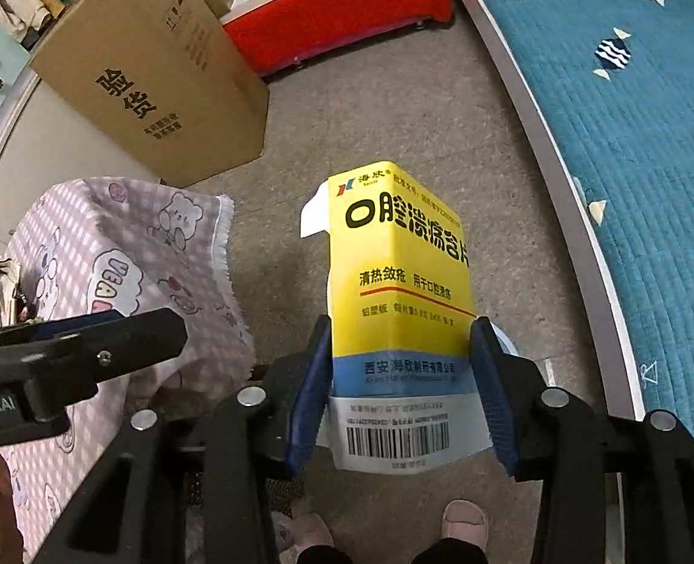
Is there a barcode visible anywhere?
Yes, there's a barcode visible.
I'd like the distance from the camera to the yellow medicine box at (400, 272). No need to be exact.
~4 inches
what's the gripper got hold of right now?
It's holding a yellow, blue and white medicine carton between its jaws.
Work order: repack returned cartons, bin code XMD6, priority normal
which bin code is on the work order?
XMD6
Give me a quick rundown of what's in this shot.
A black gripper holds up a flattened-looking carton with Chinese text above a grey floor, with a pink checked cloth on the left and a teal bed or mat surface on the right.
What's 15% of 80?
15% of 80 is 12.
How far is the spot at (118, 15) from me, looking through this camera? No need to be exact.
~25 inches
